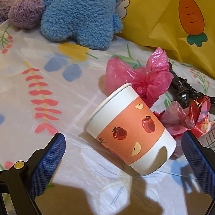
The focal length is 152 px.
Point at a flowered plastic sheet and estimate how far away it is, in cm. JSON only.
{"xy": [1, 84], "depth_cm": 16.1}
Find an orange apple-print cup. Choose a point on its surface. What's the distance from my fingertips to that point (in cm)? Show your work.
Where the fingertips would meet: at (123, 132), depth ≈ 13.1 cm
Orange apple-print cup: at (133, 131), depth ≈ 13.1 cm
Ahead = object depth - fingertip depth = 13.1 - 13.1 = 0.0 cm
Right of the fingertips ≈ 0.9 cm
Down from the fingertips ≈ -0.1 cm
Distance = sqrt(ahead^2 + right^2 + down^2) = sqrt(0.0^2 + 0.9^2 + (-0.1)^2) = 0.9 cm
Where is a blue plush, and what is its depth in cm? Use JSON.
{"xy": [80, 12], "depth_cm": 27.2}
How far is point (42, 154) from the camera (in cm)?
8.1
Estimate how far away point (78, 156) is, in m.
0.15
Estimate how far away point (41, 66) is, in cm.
22.1
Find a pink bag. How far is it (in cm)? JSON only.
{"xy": [145, 79], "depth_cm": 18.6}
